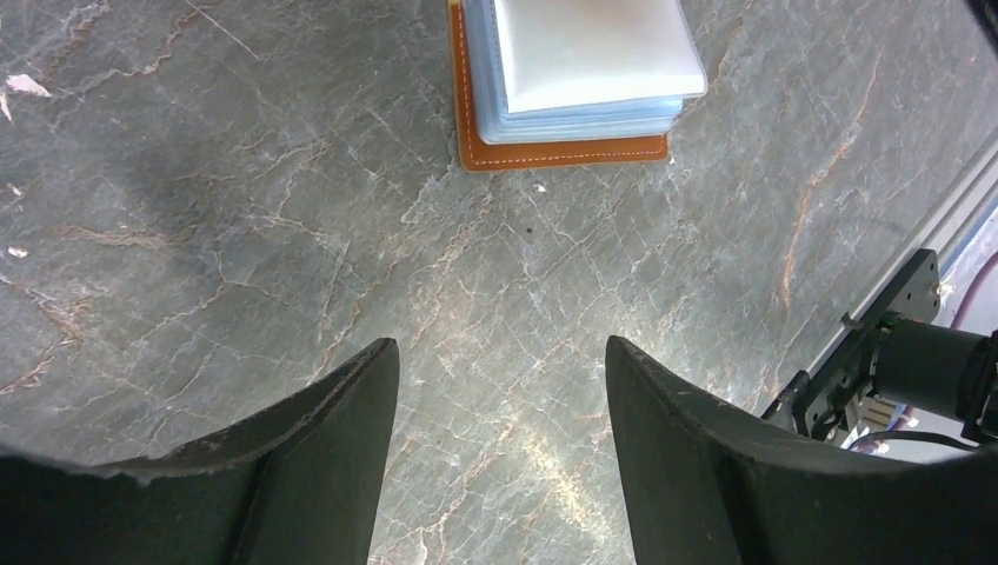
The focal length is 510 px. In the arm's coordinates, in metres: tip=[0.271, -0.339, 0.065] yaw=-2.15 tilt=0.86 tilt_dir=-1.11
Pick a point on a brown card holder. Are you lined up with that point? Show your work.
Brown card holder: pixel (504, 159)
Going straight down, the gripper lands at: (430, 312)
Gap right in the picture: about 0.026 m
Gap up in the picture: about 0.057 m
Picture right, in the arm's axes = (cos(yaw), sin(yaw)) = (cos(-2.15), sin(-2.15)) = (-0.547, -0.837)
Picture up, in the arm's axes = (-sin(yaw), cos(yaw)) = (0.837, -0.547)
Move = gap right * picture right + gap up * picture up = 0.026 * (-0.547, -0.837) + 0.057 * (0.837, -0.547) = (0.033, -0.053) m
Target = tip + move = (0.271, -0.339) + (0.033, -0.053) = (0.304, -0.392) m
Distance to move = sqrt(0.033^2 + (-0.053)^2) = 0.062 m
Lined up (within 0.02 m)? 0.062 >= 0.02, so no
